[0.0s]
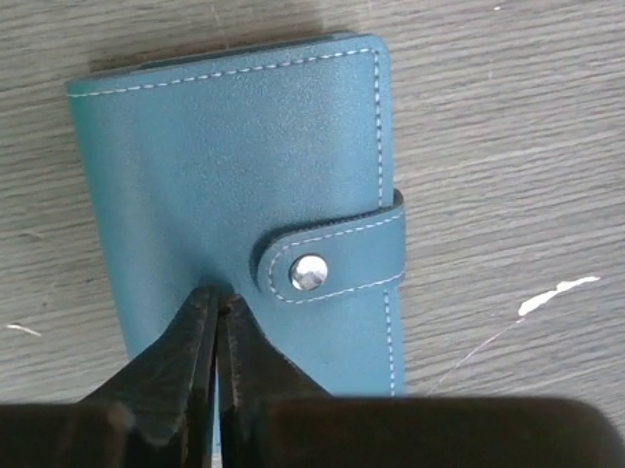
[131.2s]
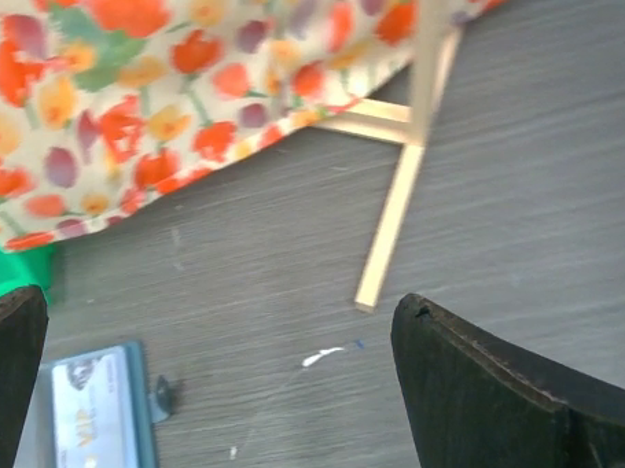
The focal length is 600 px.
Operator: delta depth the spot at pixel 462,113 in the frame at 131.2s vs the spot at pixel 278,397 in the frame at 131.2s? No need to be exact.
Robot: 6 cm.
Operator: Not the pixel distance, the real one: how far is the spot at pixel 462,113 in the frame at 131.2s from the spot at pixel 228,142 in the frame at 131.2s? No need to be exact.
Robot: 19 cm.
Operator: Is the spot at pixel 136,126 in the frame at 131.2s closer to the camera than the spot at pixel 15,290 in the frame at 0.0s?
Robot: Nope.
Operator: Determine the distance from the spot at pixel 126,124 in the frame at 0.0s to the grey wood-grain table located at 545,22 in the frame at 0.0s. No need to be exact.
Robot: 12 cm.
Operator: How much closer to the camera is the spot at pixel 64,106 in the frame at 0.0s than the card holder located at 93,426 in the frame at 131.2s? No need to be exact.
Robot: 27 cm.
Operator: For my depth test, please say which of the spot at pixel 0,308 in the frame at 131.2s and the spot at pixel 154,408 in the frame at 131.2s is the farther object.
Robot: The spot at pixel 154,408 in the frame at 131.2s.
